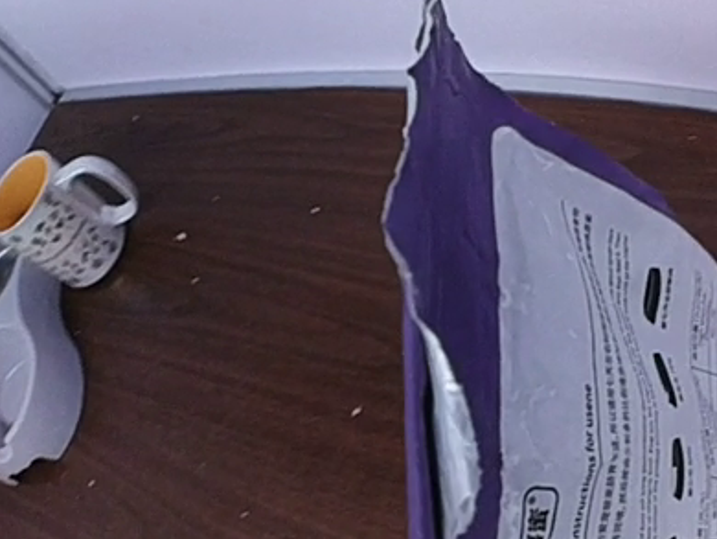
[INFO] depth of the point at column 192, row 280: 54 cm
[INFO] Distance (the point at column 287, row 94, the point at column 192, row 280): 21 cm
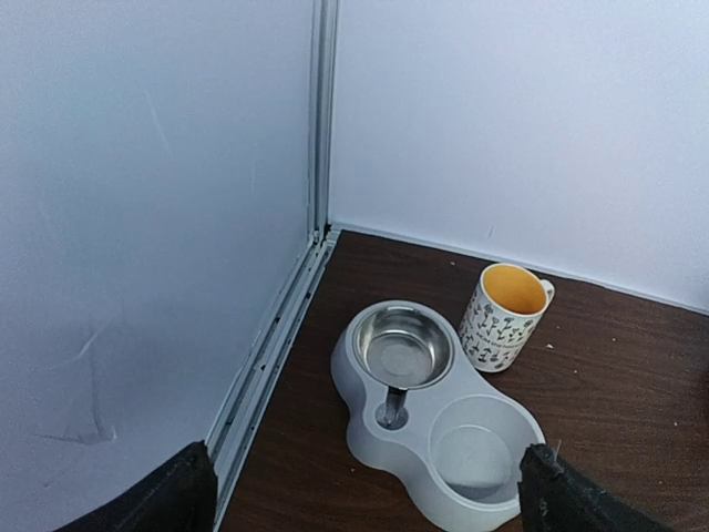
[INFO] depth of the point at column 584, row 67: 42 cm
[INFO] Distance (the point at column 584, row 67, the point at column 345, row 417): 58 cm
